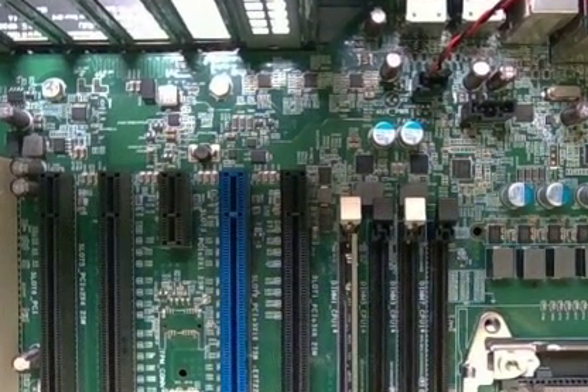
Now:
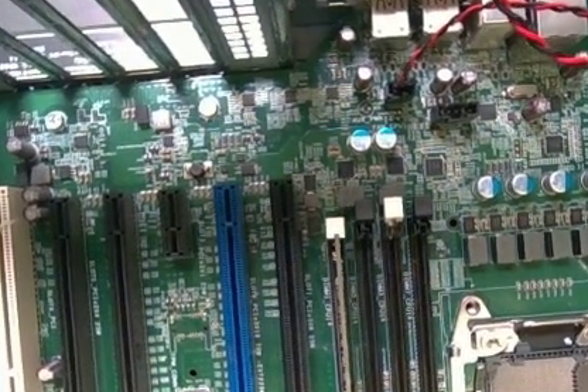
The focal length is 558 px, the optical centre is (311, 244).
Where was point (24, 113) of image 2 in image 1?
[20, 78]
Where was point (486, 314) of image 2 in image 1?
[507, 334]
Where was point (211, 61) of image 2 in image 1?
[227, 35]
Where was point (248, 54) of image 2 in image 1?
[267, 29]
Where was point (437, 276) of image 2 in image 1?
[456, 288]
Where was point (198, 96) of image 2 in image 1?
[210, 73]
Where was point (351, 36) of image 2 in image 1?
[382, 18]
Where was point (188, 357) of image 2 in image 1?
[178, 356]
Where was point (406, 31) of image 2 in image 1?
[443, 17]
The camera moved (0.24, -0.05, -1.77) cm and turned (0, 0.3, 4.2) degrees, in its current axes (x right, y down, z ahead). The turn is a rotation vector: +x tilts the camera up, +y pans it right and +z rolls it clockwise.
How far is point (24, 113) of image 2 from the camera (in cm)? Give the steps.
Same point in image 1: (20, 78)
Lens distortion: small
With the camera's turn undone = (20, 78) rotated by (0, -0.3, -4.2) degrees = (5, 99)
Parallax in x = 5 - 24 = -19 px
Pixels from centre = 5 - 311 = -306 px
Depth = (focal length * move right - pixels from centre * move ahead) / parallax = (558 * 0.24 - (-306) * (-1.77)) / (-19) = (133.92 - 541.62) / (-19) = -407.7 / (-19) = 21.5 cm
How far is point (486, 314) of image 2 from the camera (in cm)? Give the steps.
Same point in image 1: (507, 334)
Lens distortion: small
With the camera's turn undone = (507, 334) rotated by (0, -0.3, -4.2) degrees = (510, 319)
Parallax in x = 510 - 486 = 24 px
Pixels from centre = 510 - 311 = 199 px
Depth = (focal length * move right - pixels from centre * move ahead) / parallax = (558 * 0.24 - 199 * (-1.77)) / 24 = (133.92 - (-352.23)) / 24 = 486.15 / 24 = 20.3 cm
